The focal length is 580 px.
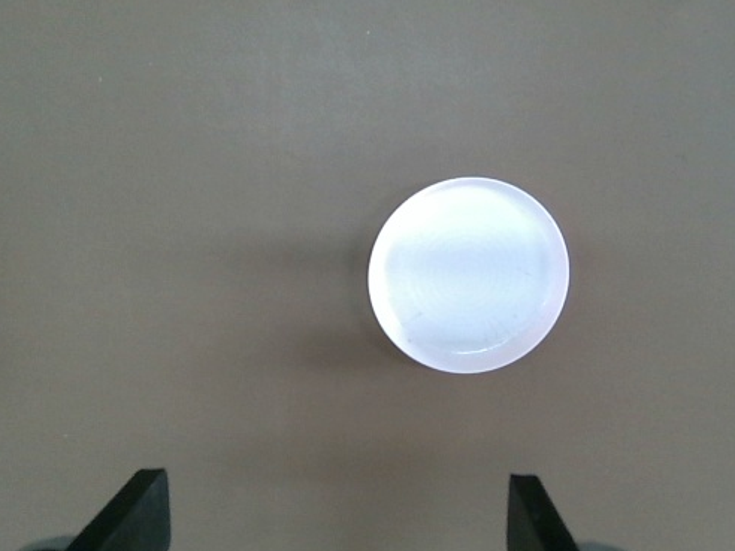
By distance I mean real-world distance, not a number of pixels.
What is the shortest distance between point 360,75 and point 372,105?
0.028 m

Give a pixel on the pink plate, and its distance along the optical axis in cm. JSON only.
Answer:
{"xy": [468, 276], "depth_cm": 54.1}

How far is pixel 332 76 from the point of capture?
51.4 centimetres

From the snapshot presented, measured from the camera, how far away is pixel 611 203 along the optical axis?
1.745 ft

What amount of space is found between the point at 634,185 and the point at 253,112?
0.355 metres

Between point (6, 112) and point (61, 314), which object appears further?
point (61, 314)

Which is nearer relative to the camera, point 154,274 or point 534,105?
point 534,105

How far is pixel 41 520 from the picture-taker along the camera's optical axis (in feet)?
1.979

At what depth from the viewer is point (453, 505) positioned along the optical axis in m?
0.595

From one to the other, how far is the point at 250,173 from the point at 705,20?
0.428 meters

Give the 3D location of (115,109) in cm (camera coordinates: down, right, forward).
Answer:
(-14.9, -22.6, 52.2)

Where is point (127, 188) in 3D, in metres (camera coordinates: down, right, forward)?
(-0.080, -0.221, 0.536)

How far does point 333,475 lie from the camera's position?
59.0 centimetres

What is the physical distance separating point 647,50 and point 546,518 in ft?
1.655

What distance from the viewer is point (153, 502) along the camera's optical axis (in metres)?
0.141

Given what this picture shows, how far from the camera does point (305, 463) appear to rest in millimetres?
588

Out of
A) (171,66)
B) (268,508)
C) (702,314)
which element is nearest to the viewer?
(171,66)

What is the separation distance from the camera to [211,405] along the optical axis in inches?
22.72
